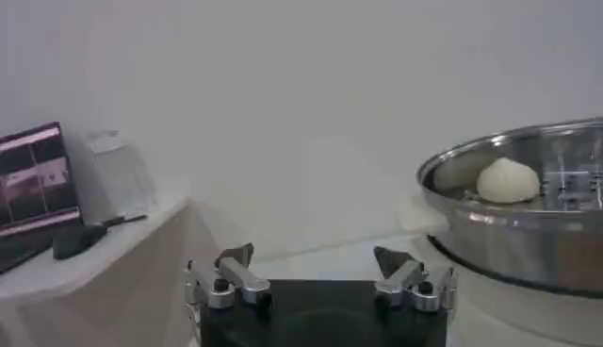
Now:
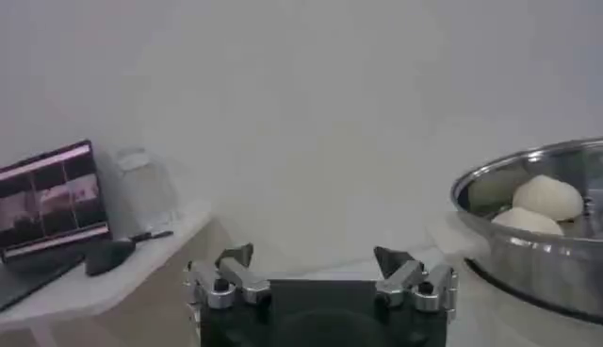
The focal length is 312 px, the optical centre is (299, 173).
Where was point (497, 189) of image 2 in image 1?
[463, 172]
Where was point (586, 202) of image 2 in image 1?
[543, 184]
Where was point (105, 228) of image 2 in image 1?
[77, 213]
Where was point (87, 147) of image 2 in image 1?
[55, 130]
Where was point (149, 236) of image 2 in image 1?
[122, 220]
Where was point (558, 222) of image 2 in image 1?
[516, 202]
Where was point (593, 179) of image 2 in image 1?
[548, 163]
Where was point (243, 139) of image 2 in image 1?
[219, 122]
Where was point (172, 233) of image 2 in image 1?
[147, 217]
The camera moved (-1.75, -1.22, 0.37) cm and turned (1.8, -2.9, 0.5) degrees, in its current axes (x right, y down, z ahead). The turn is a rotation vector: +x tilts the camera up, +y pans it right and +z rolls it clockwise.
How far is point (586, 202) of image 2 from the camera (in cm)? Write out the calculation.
In image 1: (543, 184)
Lens distortion: small
Corrected for the turn = (543, 184) rotated by (-1.8, 2.9, -0.5) degrees = (570, 192)
Parallax in x = 570 - 586 = -16 px
Pixels from centre = 570 - 299 = 271 px
Depth = (focal length × move right - pixels from centre × move ahead) / parallax = (312 × (-1.75) - 271 × 0.37) / (-16) = (-546 - 100.27) / (-16) = -646.27 / (-16) = 40.4 cm
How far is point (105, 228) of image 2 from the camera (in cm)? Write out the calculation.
In image 1: (77, 213)
Lens distortion: small
Corrected for the turn = (77, 213) rotated by (-1.8, 2.9, -0.5) degrees = (99, 223)
Parallax in x = 99 - 105 = -6 px, too small to triangulate
Estimated depth ≈ 76.8 cm
